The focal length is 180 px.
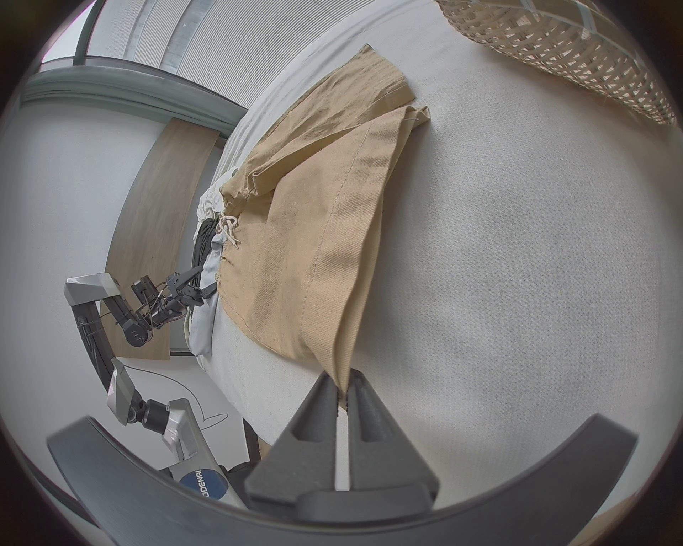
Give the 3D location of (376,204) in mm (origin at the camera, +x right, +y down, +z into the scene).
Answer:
(18, -36, 89)

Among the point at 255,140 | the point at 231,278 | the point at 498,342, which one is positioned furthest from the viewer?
the point at 255,140

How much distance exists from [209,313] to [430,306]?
0.509m

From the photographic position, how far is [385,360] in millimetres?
112

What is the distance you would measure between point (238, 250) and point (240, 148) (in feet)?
1.569

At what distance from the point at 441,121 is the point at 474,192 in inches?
2.62

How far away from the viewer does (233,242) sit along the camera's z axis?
1.148ft

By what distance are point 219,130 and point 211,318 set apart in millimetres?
1371

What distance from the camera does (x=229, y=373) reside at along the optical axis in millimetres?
306

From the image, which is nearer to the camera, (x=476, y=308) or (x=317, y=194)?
(x=476, y=308)

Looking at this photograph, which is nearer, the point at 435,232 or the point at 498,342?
the point at 498,342

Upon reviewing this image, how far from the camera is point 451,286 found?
93 mm

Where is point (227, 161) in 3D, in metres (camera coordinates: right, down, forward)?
(-0.506, -0.503, 0.661)

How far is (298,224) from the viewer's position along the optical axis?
0.135 m

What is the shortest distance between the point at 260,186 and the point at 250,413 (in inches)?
13.32

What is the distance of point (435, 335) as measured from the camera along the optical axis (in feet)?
0.311

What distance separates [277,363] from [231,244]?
28.6 centimetres

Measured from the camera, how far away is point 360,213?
0.300 feet

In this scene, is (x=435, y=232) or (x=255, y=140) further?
(x=255, y=140)

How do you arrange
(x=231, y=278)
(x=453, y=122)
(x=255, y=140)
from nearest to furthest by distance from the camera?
(x=453, y=122) < (x=231, y=278) < (x=255, y=140)

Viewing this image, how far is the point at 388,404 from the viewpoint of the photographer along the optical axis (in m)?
0.105

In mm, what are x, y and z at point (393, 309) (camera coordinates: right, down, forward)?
(33, 22, 114)

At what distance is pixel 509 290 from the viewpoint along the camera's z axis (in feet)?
0.235
